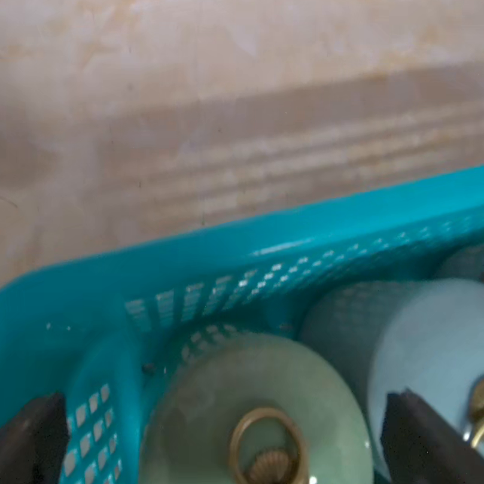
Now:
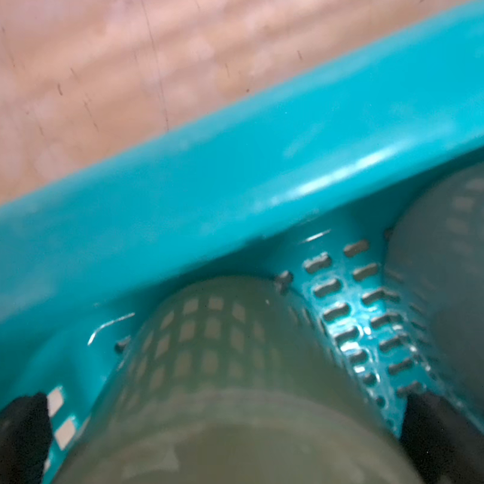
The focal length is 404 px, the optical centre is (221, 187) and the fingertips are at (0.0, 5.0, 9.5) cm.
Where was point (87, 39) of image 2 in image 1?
[163, 159]
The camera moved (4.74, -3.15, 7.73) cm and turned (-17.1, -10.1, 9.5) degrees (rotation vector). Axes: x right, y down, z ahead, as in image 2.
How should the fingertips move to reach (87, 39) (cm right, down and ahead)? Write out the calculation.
Match in image 1: (163, 159)
Lens distortion: small
With the camera's turn undone = (163, 159) rotated by (17.1, 10.1, -9.5) degrees = (219, 38)
Disparity in x = 219 − 87 = 132 px
Pixels from centre = 219 − 221 = -2 px
Depth = (focal length × move right − pixels from centre × move ahead) / disparity = (404 × 4.74 − (-2) × 7.73) / 132 = (1914.96 − (-15.46)) / 132 = 1930.42 / 132 = 14.6 cm
Right of the camera ≈ -4.9 cm
Down from the camera ≈ -5.0 cm
Offset = (right, down, depth) − fingertips = (-4.9, -5.0, 14.6) − (0.0, 5.0, 9.5) = (-4.9, -10.0, 5.1) cm
Between the fingers? no
